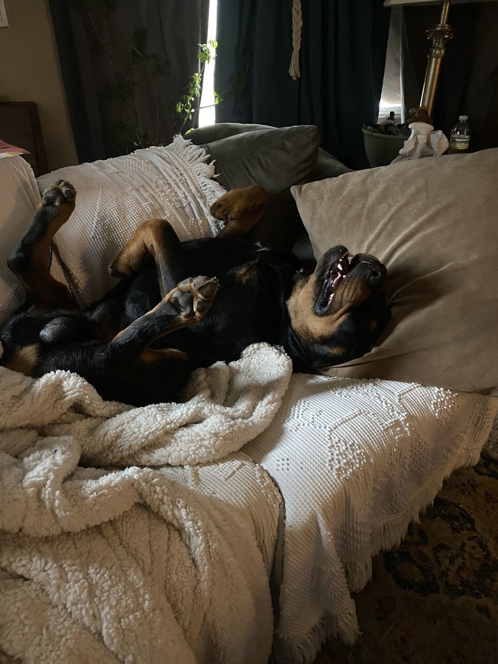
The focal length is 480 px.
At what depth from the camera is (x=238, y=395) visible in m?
1.25

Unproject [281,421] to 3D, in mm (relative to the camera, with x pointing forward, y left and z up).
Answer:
(1172, -80, -221)

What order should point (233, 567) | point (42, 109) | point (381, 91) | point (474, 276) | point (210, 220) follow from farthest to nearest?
point (381, 91) → point (42, 109) → point (210, 220) → point (474, 276) → point (233, 567)

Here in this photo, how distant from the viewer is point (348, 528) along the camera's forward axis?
1.11 m

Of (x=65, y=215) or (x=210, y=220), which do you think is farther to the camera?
(x=210, y=220)

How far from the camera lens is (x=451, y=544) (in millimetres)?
1491

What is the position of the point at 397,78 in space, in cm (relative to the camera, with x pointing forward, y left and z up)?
(321, -100, 171)

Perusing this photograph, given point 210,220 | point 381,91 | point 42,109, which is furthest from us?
point 381,91

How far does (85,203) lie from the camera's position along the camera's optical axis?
1.51m

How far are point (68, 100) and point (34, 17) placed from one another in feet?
1.30

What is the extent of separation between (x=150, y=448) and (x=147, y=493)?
0.15 meters

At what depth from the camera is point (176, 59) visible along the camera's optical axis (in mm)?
2738

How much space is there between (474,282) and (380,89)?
2.62 metres

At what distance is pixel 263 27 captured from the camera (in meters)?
2.67

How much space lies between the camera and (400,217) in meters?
1.33

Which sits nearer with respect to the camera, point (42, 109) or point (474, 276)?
point (474, 276)

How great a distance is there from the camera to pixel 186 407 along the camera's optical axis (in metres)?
1.12

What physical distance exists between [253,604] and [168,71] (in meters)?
2.73

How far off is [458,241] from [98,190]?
1102 millimetres

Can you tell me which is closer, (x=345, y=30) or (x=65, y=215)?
(x=65, y=215)

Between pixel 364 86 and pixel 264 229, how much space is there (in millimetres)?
1905

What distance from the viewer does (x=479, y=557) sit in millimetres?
1455

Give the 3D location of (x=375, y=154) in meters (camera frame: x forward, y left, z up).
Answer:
(2.36, -0.63, 0.88)
